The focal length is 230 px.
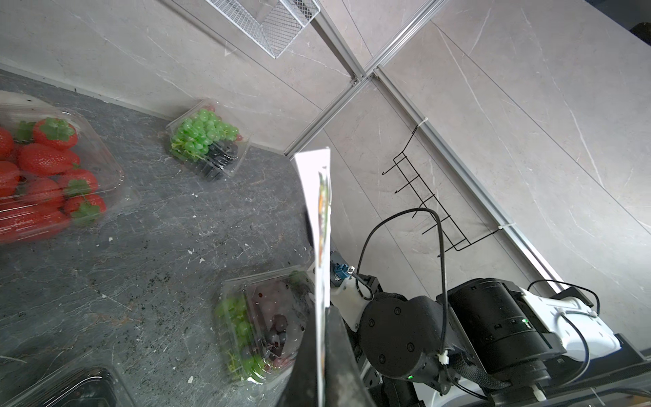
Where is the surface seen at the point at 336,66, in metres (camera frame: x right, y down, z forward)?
(0.038, -0.405, 0.767)

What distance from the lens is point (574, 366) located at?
32.6 centimetres

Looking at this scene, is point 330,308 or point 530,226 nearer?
point 330,308

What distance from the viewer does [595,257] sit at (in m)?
0.568

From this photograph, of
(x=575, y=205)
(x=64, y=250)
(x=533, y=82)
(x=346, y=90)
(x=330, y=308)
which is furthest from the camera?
(x=346, y=90)

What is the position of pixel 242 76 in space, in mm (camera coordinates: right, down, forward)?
(-221, -296, 609)

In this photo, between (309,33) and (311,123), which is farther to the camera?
(311,123)

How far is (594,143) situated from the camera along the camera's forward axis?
578mm

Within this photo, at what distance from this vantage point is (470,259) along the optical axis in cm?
69.2

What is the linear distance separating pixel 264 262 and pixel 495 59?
863 mm

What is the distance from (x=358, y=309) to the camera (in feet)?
0.919

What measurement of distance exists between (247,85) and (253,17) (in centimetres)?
16.7

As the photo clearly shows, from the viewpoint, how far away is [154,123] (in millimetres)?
512

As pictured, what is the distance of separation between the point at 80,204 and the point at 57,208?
0.071ft

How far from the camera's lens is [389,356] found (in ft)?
0.634

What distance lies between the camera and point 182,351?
12.62 inches

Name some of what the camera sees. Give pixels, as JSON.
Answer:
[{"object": "white sticker sheet", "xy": [317, 183]}]

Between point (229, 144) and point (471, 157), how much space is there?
70.5 centimetres
